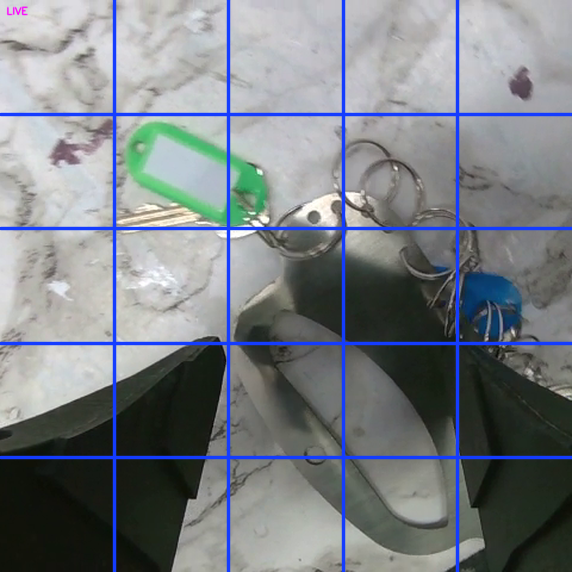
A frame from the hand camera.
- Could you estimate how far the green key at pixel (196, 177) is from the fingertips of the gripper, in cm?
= 7.4
